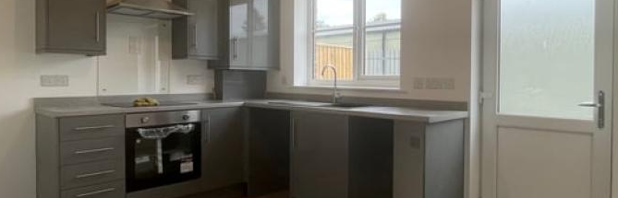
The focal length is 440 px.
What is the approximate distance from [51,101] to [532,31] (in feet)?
11.3

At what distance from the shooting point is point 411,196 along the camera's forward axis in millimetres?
3379

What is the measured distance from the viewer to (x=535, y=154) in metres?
2.79

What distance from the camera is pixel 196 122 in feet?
12.0

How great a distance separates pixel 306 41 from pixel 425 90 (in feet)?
5.31

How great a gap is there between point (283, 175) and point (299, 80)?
95 cm

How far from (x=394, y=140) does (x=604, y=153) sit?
1.45 meters

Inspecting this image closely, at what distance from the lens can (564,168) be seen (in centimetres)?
266

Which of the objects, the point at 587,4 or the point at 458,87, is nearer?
the point at 587,4

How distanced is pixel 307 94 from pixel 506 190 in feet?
6.54

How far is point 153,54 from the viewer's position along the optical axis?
390 centimetres

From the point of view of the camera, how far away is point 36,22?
3.24m

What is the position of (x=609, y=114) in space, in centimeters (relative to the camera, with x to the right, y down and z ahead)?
(178, 9, 246)

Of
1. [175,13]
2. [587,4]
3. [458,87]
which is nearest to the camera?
[587,4]

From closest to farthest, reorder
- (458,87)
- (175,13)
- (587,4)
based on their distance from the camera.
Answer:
(587,4)
(458,87)
(175,13)

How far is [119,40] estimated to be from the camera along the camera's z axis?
369cm

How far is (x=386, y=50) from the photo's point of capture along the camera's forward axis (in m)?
3.69

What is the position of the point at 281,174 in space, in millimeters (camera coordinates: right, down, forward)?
(-253, 719, 4235)

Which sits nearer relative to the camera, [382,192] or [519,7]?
[519,7]

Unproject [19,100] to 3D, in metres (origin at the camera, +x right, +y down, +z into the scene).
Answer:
(-2.01, 0.01, 3.25)

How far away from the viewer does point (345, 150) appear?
3066mm

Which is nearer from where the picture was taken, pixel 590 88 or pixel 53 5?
pixel 590 88

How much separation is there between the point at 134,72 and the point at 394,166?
90.4 inches
